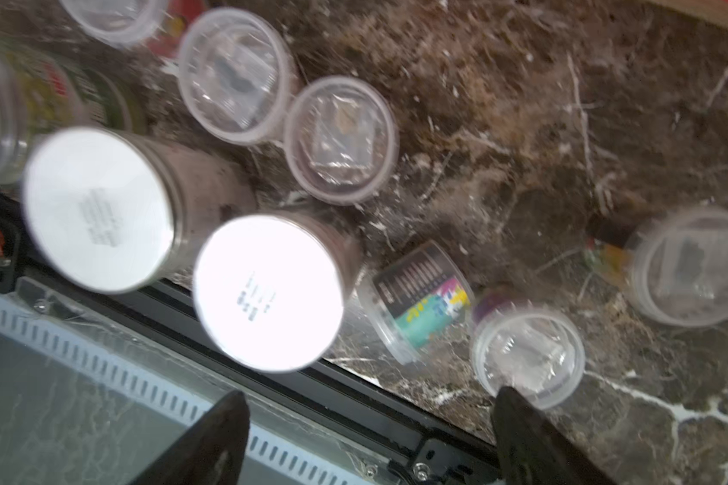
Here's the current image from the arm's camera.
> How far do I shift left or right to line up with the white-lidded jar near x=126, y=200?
0.128 m left, more or less.
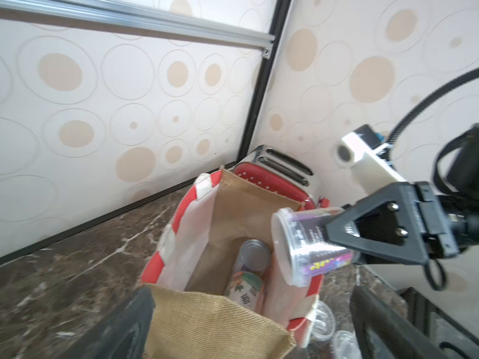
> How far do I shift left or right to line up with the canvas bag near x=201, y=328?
0.063 m left, more or less.
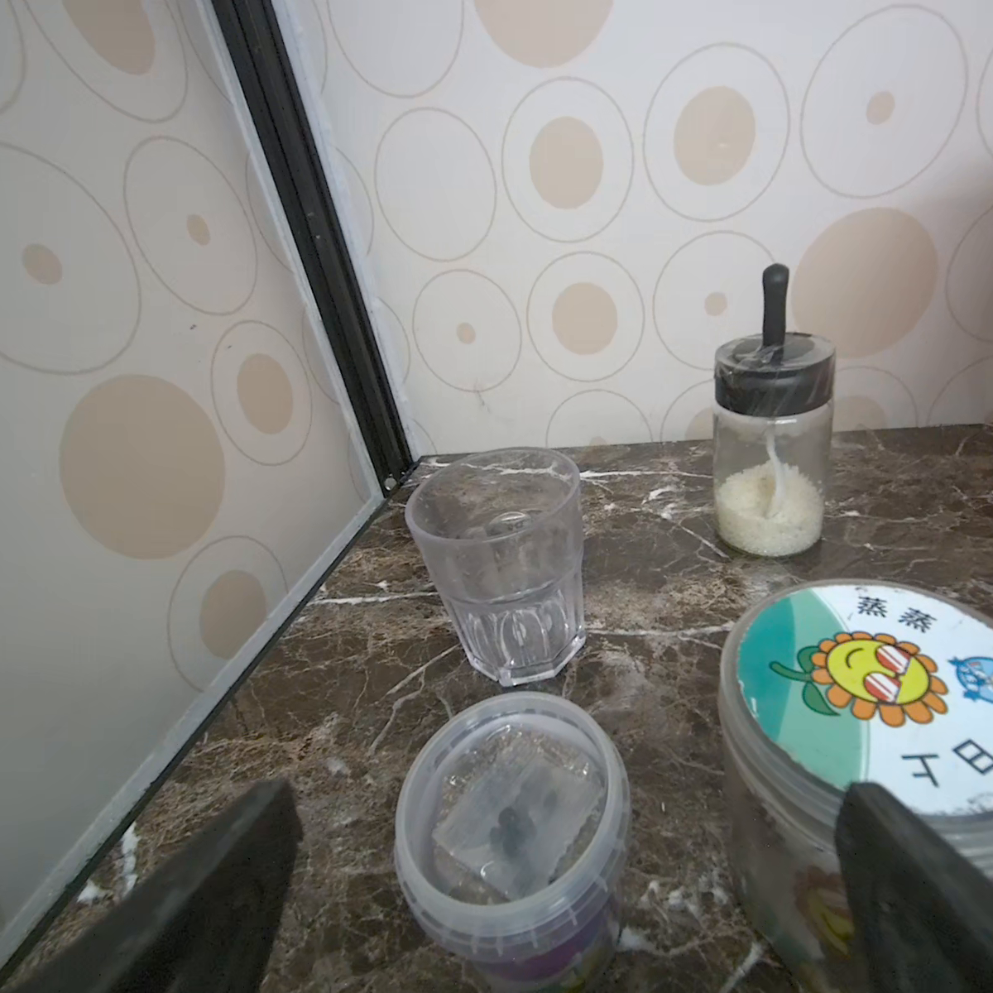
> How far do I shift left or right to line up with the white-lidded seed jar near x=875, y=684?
0.081 m right, more or less.
